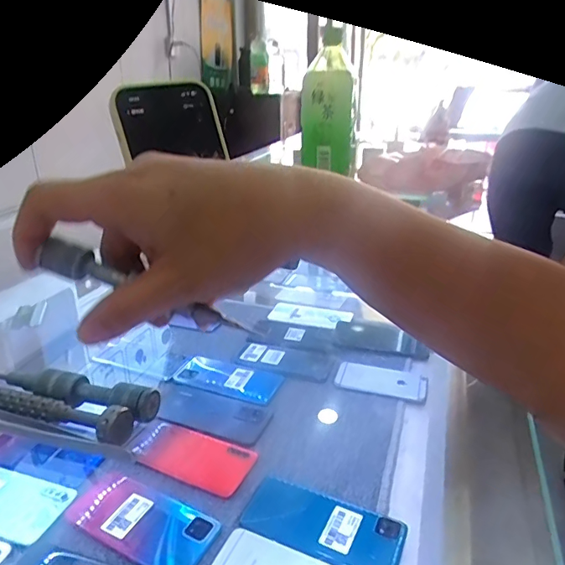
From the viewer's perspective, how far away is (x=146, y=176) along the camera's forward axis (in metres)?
0.189

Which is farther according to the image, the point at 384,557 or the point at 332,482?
the point at 332,482

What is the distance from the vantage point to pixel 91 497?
53.2 centimetres

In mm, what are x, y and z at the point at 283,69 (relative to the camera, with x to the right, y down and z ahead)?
(7, -1161, 2615)

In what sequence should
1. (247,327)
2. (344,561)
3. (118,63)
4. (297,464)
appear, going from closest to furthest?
(344,561), (297,464), (247,327), (118,63)

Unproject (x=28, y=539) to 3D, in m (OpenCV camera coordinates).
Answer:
(-0.258, 0.260, 0.485)

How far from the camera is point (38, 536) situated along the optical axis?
488 millimetres

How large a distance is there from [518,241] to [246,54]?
5.673 ft

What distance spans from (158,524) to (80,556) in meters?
0.076

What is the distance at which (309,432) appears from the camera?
24.72 inches

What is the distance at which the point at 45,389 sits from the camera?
249mm

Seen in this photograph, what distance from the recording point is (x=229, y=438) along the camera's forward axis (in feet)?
2.004

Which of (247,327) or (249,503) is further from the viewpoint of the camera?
(247,327)

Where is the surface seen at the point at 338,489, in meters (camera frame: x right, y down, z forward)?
(0.063, 0.235, 0.544)

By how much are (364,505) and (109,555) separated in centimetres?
26.6

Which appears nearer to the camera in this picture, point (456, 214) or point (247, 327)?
point (456, 214)

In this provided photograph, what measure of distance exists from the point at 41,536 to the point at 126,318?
0.412 m

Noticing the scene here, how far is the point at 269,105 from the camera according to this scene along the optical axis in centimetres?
260.6

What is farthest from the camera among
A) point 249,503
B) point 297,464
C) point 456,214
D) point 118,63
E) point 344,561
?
point 118,63

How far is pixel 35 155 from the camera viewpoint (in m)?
1.761

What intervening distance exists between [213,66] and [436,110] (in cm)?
169.1

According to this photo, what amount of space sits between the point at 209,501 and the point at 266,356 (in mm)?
297

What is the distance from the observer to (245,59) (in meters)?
2.669
